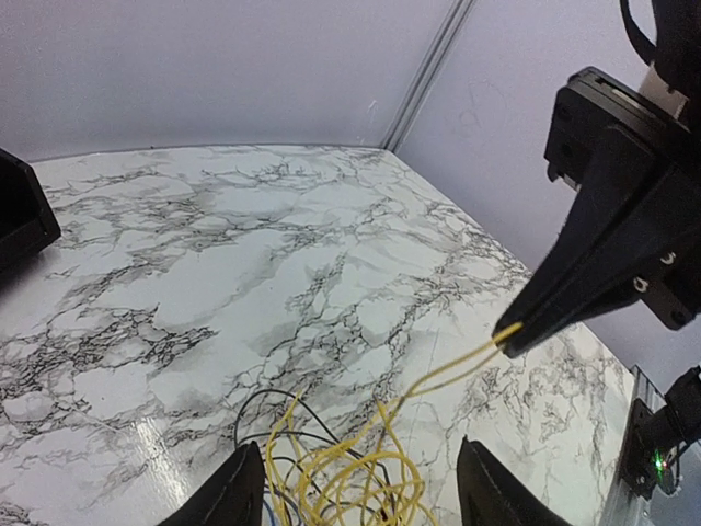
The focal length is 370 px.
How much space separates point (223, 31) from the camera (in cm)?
42.1

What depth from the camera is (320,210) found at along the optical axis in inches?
19.50

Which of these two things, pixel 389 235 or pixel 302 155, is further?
pixel 302 155

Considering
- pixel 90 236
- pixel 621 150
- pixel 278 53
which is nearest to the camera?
pixel 621 150

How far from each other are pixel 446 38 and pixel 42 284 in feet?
2.695

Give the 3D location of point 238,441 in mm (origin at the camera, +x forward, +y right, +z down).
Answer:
(230, -83, 119)

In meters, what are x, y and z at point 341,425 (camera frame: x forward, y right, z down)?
(0.273, -0.013, 0.122)

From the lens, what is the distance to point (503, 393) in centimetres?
36.7

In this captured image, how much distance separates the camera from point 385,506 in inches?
9.06

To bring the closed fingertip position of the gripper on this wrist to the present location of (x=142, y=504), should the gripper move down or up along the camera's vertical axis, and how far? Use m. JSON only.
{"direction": "down", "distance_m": 0.090}

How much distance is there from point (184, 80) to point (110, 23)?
143 mm

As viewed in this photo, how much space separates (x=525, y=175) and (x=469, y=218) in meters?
0.143

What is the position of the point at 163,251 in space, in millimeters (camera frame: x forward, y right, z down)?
(328, -190, -19)

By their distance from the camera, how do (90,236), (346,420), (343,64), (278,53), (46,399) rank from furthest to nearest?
(343,64) → (278,53) → (90,236) → (346,420) → (46,399)

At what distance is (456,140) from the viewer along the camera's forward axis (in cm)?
74.4

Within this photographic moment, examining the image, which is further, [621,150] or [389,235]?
[389,235]

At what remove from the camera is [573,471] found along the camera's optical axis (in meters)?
0.315

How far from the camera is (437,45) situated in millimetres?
692

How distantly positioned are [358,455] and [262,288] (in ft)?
0.586

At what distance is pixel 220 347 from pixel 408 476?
0.181 m

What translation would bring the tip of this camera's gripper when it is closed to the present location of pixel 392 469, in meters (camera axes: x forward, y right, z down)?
(0.164, 0.026, 0.101)

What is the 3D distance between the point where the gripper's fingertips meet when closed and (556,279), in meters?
0.076

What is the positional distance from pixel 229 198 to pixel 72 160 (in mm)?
224

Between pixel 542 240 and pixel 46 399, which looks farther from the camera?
pixel 542 240

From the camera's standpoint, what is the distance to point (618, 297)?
0.118 m

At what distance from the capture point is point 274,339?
0.310 metres

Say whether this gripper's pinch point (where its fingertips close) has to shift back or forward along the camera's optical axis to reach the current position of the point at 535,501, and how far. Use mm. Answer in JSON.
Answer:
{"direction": "back", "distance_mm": 33}
